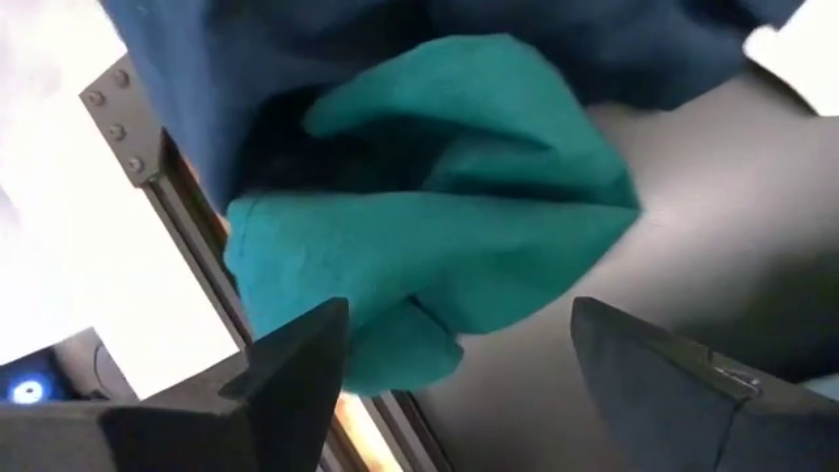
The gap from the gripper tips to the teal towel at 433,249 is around 4 cm.
